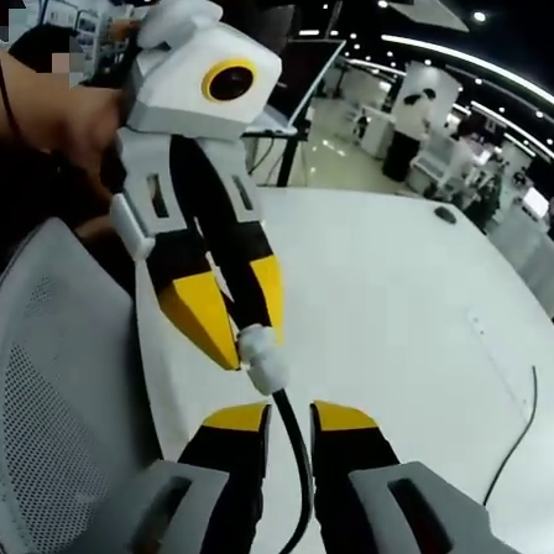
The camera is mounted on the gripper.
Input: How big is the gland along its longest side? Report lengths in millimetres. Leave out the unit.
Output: 32
